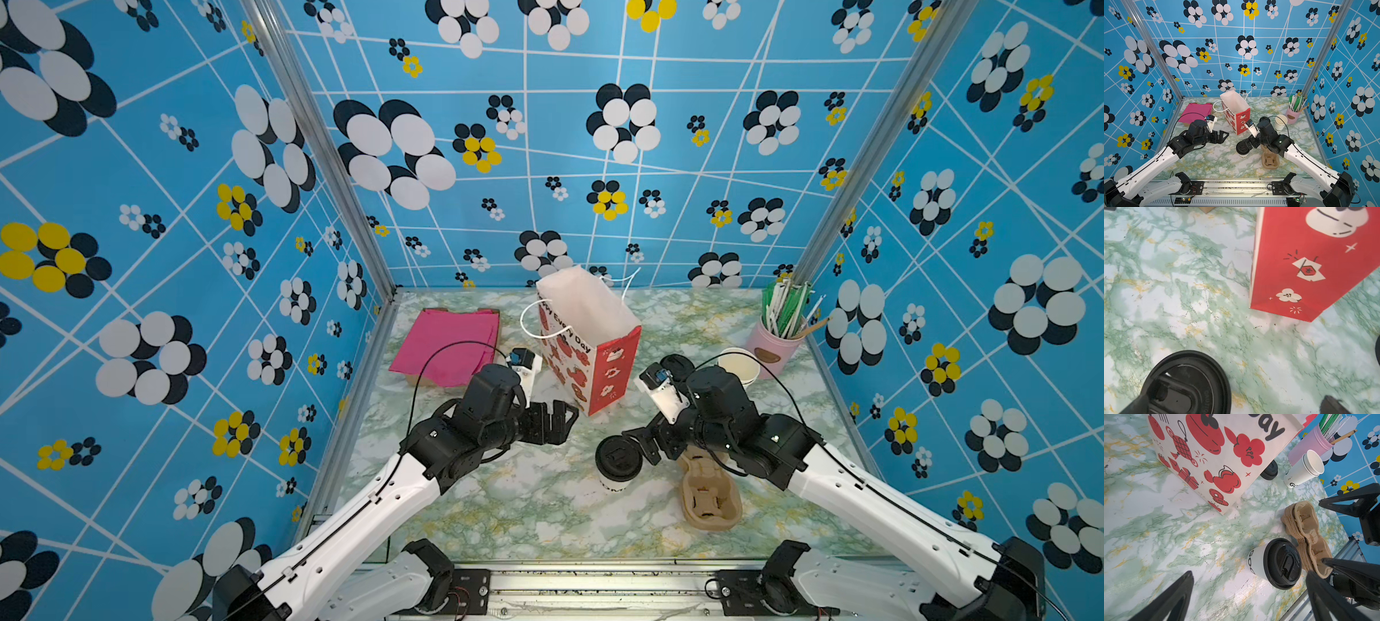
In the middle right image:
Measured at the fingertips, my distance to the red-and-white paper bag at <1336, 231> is 141 millimeters.
